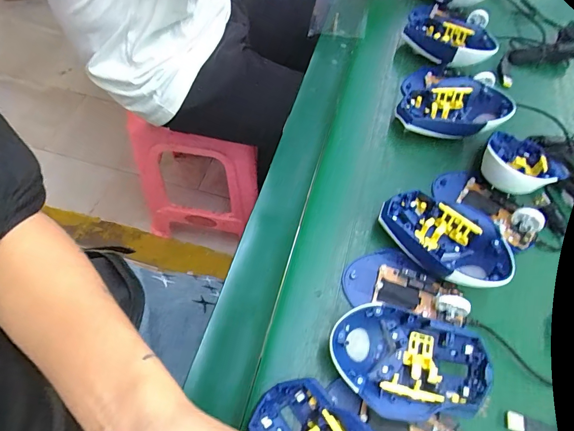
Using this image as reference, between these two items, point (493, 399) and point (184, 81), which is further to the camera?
point (184, 81)

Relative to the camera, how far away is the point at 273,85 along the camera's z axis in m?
0.699

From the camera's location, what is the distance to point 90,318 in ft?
0.758

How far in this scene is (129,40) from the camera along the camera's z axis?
2.003 ft

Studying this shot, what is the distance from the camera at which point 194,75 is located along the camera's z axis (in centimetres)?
67.5

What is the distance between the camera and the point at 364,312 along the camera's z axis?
0.960 ft

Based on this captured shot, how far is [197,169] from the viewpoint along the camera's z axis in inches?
50.89

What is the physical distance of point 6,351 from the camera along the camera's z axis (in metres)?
0.295

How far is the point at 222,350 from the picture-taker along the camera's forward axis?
30.5 centimetres

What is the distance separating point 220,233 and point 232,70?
22.34 inches

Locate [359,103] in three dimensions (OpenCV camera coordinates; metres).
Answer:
(0.091, -0.140, 0.458)

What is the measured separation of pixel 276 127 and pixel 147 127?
0.288m

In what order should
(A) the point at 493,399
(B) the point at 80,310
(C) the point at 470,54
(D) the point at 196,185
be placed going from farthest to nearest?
(D) the point at 196,185
(C) the point at 470,54
(A) the point at 493,399
(B) the point at 80,310

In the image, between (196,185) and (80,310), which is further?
(196,185)

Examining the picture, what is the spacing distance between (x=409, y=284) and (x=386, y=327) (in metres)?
0.050

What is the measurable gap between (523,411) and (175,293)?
349 mm

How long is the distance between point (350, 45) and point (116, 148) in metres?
1.136

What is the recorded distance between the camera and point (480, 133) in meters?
0.403

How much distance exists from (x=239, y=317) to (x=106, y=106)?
1267 mm

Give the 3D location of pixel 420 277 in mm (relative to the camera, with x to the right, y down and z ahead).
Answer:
(120, 56, 329)

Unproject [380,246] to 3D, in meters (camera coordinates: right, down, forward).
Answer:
(0.090, 0.030, 0.357)

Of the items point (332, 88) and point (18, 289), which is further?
point (332, 88)

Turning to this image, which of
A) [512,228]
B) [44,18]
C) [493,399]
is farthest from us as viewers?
[44,18]
